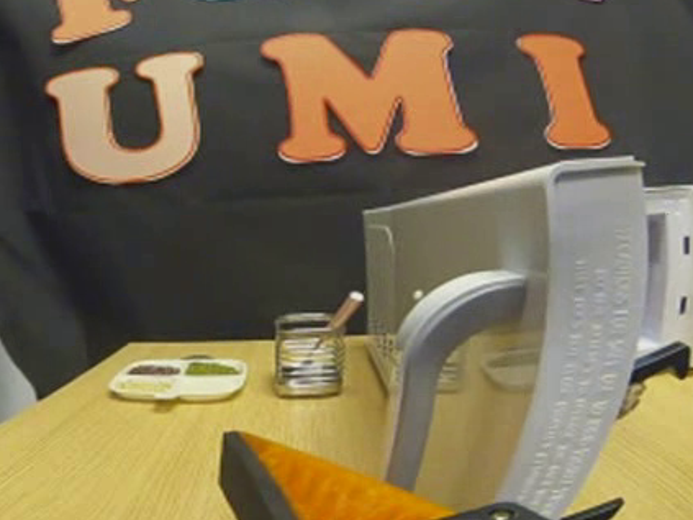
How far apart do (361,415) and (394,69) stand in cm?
74.1

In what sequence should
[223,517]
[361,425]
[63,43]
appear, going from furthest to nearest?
1. [63,43]
2. [361,425]
3. [223,517]

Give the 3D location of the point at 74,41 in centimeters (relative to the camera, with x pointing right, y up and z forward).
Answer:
(-54.8, 55.0, 93.1)

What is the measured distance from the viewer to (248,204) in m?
0.970

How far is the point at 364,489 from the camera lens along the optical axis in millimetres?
122

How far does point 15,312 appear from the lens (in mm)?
979

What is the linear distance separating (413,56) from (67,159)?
75.4cm

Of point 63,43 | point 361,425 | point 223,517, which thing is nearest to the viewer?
point 223,517

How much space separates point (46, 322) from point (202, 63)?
0.731 m

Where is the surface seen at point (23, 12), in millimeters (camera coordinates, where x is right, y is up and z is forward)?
(-675, 661, 900)

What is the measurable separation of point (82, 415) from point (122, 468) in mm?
159

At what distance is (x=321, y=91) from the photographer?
38.76 inches

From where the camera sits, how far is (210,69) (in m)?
0.973

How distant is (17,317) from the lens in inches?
38.65

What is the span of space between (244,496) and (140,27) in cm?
112.8

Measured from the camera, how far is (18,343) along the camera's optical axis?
38.90 inches

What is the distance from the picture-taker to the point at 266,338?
38.77 inches

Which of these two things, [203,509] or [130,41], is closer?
[203,509]

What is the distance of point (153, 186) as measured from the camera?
0.958m

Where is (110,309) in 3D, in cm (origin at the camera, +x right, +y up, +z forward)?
(-46.9, -11.8, 97.1)

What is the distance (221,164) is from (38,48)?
20.82 inches

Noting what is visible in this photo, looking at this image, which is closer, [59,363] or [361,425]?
[361,425]
